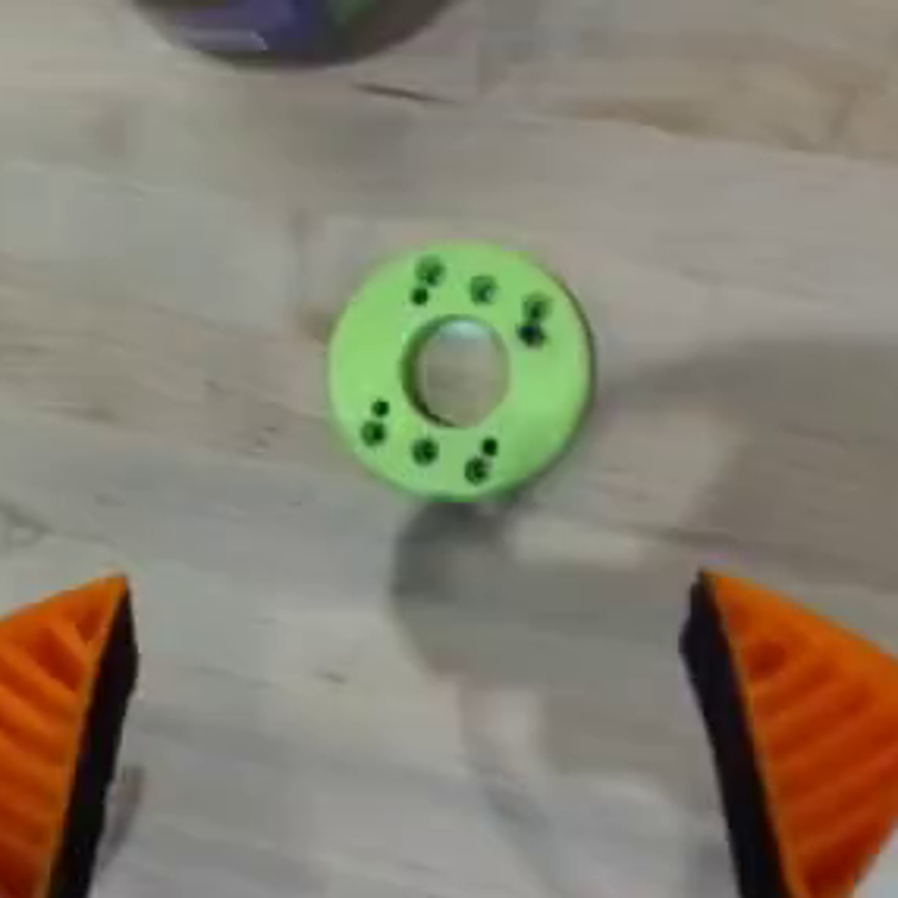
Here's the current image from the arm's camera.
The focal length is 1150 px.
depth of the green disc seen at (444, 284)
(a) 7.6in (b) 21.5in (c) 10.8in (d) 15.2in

d

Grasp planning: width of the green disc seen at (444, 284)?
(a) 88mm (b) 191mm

a

